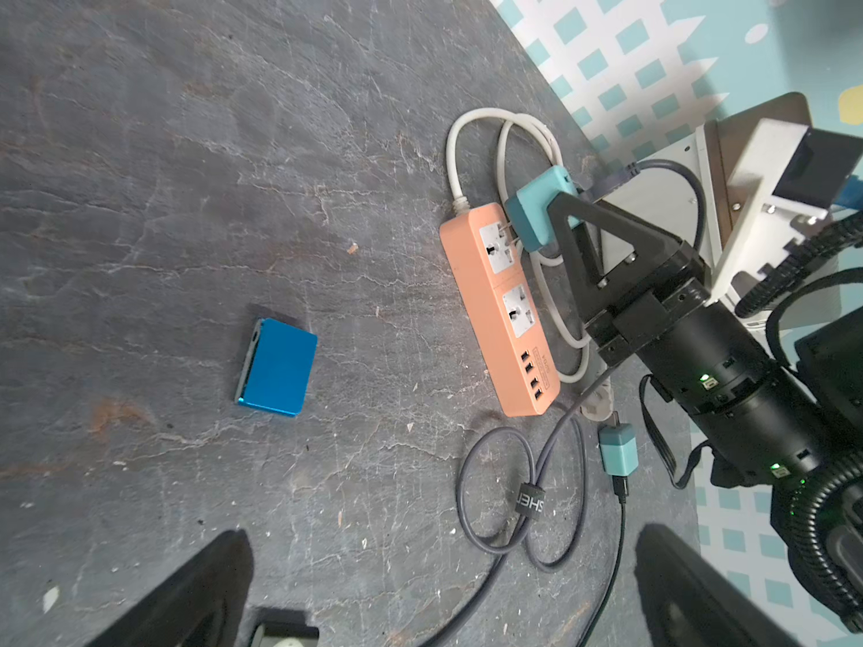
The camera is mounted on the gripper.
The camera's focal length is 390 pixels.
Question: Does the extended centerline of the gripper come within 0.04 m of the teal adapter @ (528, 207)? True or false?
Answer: false

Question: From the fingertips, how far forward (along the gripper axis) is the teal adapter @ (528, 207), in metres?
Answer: 0.216 m

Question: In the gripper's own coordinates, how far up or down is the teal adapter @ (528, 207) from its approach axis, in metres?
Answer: up: 0.041 m

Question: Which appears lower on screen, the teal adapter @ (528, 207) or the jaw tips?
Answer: the jaw tips

